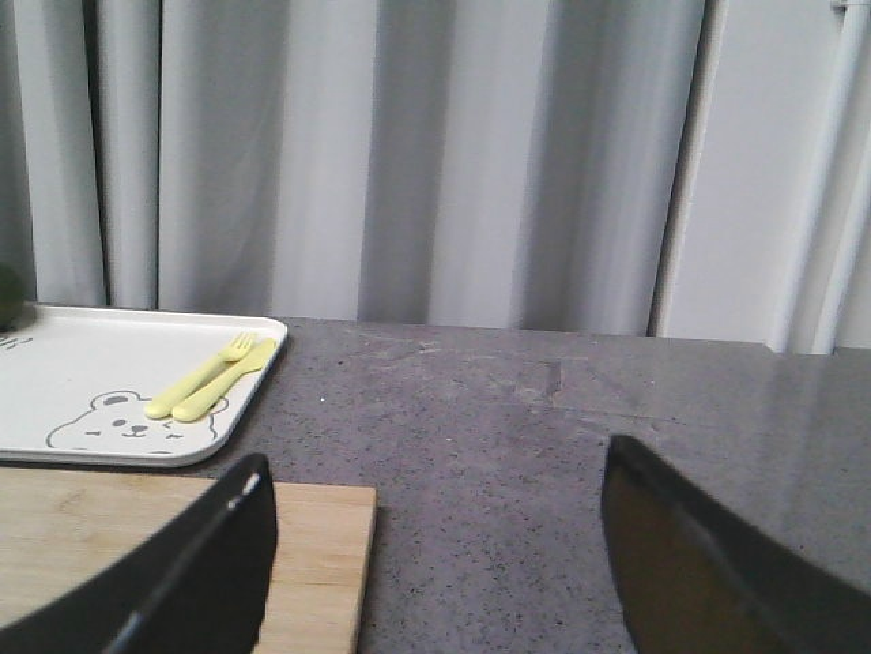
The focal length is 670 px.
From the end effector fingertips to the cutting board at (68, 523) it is 333 mm.
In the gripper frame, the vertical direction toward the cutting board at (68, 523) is down.
